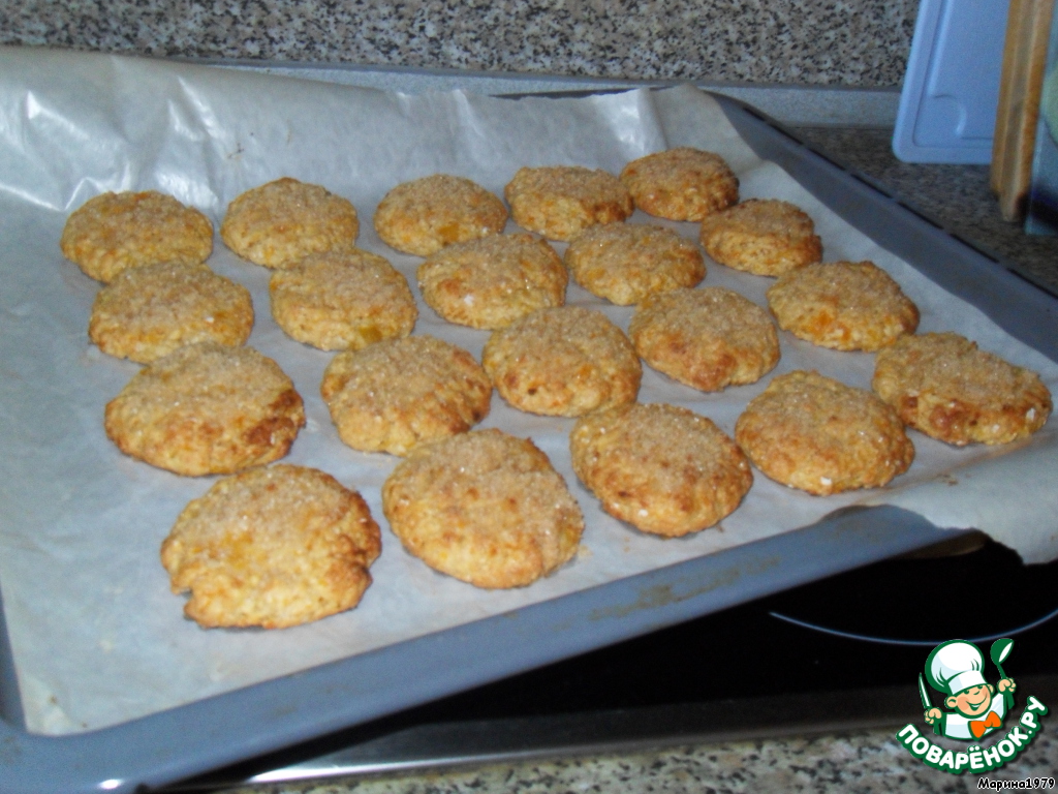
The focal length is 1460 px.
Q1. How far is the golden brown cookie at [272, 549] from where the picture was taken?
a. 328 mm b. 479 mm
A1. b

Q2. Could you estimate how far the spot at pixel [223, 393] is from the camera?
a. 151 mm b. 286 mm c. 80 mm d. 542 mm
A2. d

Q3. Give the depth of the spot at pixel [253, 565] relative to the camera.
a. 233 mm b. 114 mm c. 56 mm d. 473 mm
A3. d

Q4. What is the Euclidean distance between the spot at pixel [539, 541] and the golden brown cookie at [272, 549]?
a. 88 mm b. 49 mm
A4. a

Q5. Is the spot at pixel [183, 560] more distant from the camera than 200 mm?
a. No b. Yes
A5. b

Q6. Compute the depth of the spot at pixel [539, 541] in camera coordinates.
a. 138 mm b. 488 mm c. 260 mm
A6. b

